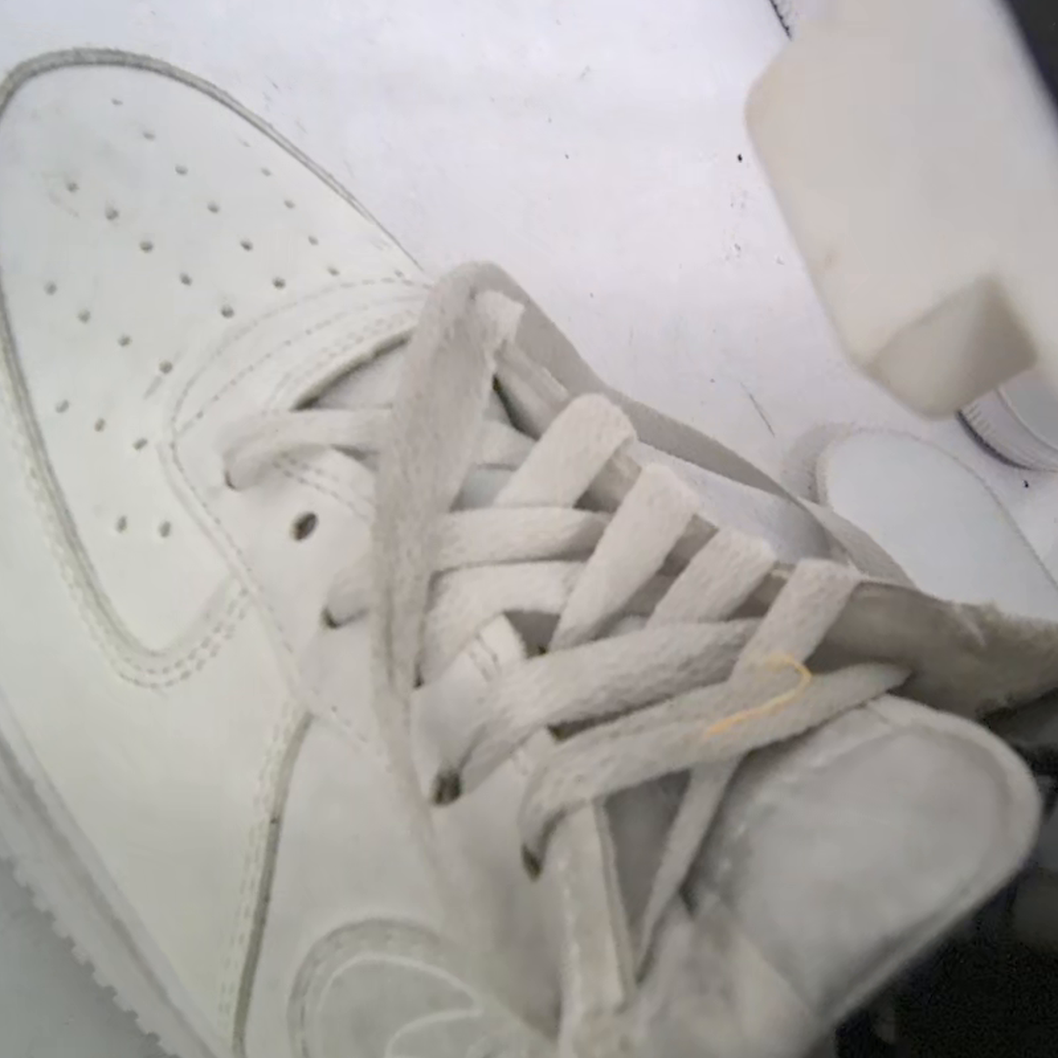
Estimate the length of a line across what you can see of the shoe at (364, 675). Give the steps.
Physical size ~ 10.8 cm
Endpoints: (145, 1026), (570, 348)
Size in the image = sqrt((570 - 145)**2 + (1026 - 348)**2) = 800 px
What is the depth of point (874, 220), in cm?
6.9
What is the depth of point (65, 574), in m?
0.122
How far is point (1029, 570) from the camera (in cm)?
29.1
